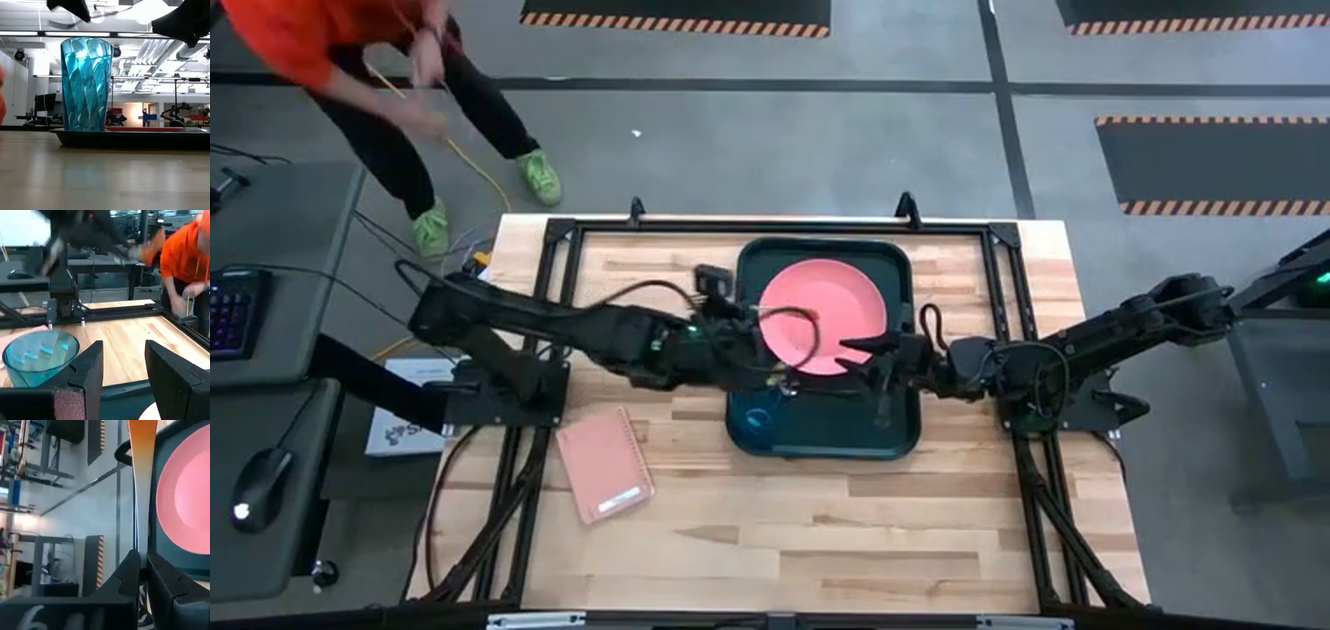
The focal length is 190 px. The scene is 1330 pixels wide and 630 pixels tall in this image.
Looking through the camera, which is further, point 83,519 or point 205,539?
point 83,519

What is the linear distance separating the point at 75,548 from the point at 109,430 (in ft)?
6.12

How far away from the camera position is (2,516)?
4.33m

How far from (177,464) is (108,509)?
2024mm

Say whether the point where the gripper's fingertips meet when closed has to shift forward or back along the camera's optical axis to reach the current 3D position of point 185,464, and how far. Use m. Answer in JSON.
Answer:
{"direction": "forward", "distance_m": 0.296}

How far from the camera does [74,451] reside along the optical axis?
11.989ft

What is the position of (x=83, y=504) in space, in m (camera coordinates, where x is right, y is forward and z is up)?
(-0.341, 3.082, 0.330)

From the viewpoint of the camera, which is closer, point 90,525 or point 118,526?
point 118,526

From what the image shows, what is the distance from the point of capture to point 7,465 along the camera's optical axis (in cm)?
371.2

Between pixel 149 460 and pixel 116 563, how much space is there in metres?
2.12

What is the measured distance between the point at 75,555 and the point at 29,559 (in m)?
0.88

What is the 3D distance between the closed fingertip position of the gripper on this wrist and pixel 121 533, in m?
2.04

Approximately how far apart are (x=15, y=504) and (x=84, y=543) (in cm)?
230.4

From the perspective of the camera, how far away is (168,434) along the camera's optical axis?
45.4 centimetres

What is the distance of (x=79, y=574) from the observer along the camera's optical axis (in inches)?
115.70

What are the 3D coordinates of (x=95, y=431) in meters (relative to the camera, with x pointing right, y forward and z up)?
(-0.145, 2.986, 1.454)

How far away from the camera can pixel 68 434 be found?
3.33 m

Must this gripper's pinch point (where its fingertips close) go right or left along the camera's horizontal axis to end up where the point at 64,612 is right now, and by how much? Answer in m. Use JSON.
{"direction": "left", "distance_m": 0.030}

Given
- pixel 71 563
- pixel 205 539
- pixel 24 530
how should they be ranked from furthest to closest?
1. pixel 24 530
2. pixel 71 563
3. pixel 205 539

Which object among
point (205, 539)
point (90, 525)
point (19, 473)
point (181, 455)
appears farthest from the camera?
point (19, 473)

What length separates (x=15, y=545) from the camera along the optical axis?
2974 mm

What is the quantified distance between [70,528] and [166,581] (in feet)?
11.12

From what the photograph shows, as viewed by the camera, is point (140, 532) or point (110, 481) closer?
point (140, 532)

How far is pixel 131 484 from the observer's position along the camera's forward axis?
2076 mm

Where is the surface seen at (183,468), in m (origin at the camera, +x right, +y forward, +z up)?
(0.177, 0.409, 0.127)

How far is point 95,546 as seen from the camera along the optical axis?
8.541ft

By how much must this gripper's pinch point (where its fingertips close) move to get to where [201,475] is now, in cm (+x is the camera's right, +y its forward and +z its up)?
(17.7, 26.3, 12.2)
